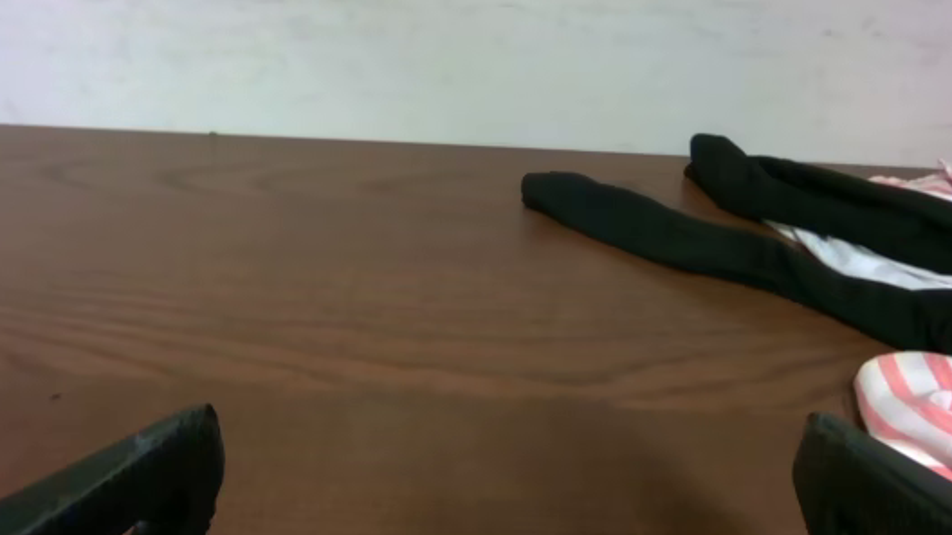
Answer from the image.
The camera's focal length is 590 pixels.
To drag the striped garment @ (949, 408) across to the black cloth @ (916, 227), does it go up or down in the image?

up

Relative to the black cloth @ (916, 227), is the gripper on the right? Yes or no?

No

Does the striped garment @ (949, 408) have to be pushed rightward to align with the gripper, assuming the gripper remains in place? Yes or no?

No

